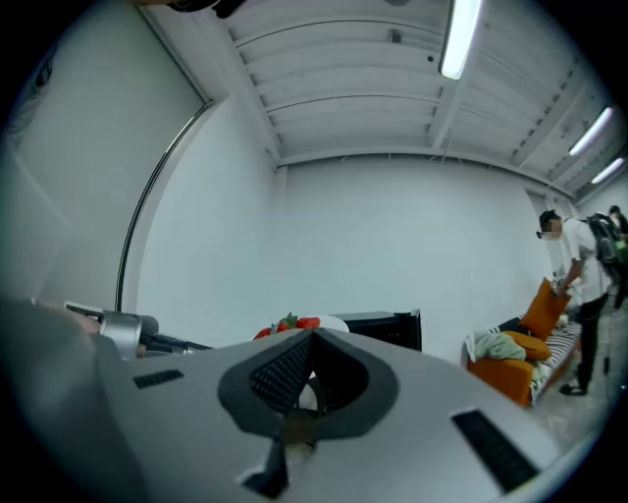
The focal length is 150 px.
* **farther from camera (the surface at (434, 179) vs the surface at (249, 178)):** the surface at (434, 179)
* **farther from camera (the surface at (305, 141) vs the surface at (273, 296)):** the surface at (305, 141)
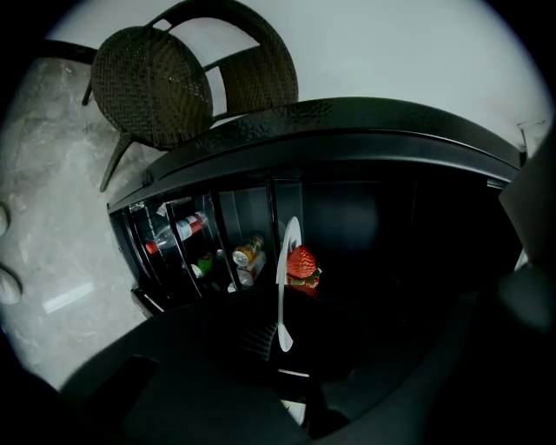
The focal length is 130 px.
* **farther from camera (the surface at (255, 143) vs the surface at (161, 229)):** the surface at (161, 229)
* **farther from camera (the surface at (274, 155) vs the surface at (211, 216)):** the surface at (211, 216)
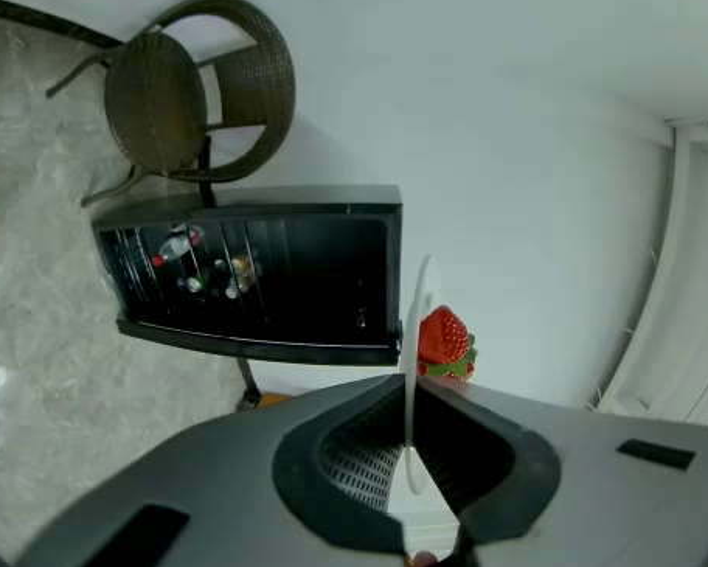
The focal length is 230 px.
* **farther from camera (the surface at (520, 229) vs the surface at (294, 390)):** the surface at (294, 390)
* **farther from camera (the surface at (548, 326) vs the surface at (193, 171)):** the surface at (548, 326)
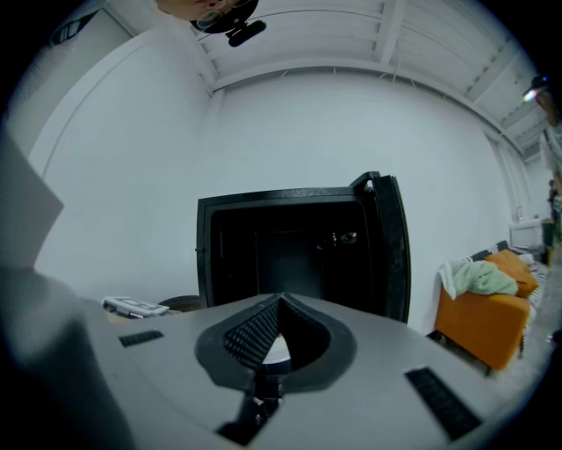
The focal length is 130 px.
* **farther from camera (the surface at (248, 143) vs the surface at (229, 204)):** the surface at (248, 143)
* **farther from camera (the surface at (394, 171) vs the surface at (214, 127)):** the surface at (214, 127)
